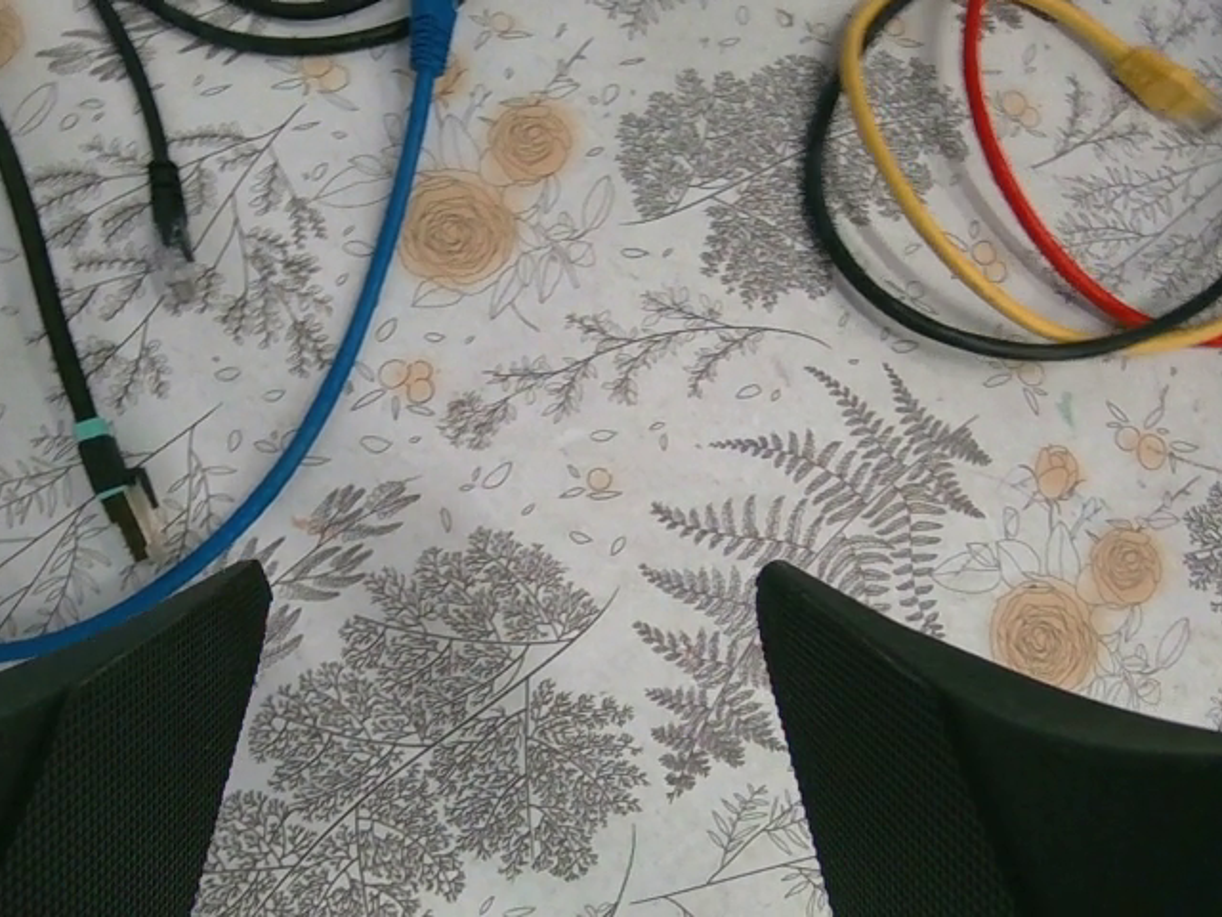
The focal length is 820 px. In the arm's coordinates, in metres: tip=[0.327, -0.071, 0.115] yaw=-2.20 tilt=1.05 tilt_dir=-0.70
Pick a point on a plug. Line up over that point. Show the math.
Plug: pixel (1167, 86)
Where the gripper would land: (479, 586)
Offset right in the image ≈ 0.250 m
Offset up in the image ≈ 0.180 m
Image right, in the arm's axes = (cos(yaw), sin(yaw)) = (cos(-2.20), sin(-2.20)) = (-0.589, -0.808)
Image up, in the arm's axes = (-sin(yaw), cos(yaw)) = (0.808, -0.589)
Move = offset right × image right + offset up × image up = 0.250 × (-0.589, -0.808) + 0.180 × (0.808, -0.589) = (-0.002, -0.308) m
Target = tip + move = (0.327, -0.071) + (-0.002, -0.308) = (0.325, -0.379) m
Length of the move = √((-0.002)² + (-0.308)²) = 0.308 m
Lined up before the move (within 0.02 m)? 0.308 ≥ 0.02, so no
